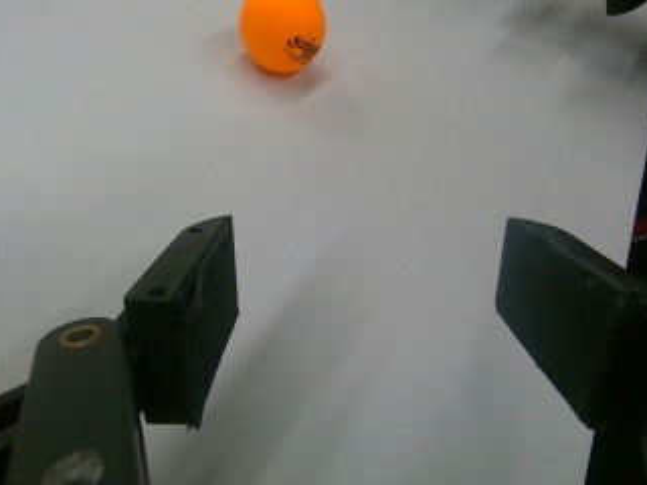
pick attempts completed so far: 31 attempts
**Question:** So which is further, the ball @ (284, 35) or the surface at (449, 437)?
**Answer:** The ball @ (284, 35) is farther.

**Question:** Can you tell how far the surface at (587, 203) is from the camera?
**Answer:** Depth: 21.7 centimetres.

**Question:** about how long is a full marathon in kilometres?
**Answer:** about 42 km

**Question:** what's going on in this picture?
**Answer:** an open dark gripper is over a plain pale surface, with a small orange ball with black printing on it sitting further back.

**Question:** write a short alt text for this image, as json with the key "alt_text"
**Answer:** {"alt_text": "open black gripper jaws above a whitish surface with an orange ball near the top"}

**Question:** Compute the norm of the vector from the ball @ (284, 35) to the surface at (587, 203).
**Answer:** About 16.7 centimetres, straight-line.

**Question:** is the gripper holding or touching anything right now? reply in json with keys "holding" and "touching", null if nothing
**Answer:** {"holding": null, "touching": null}

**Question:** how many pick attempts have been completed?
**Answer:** 31 attempts

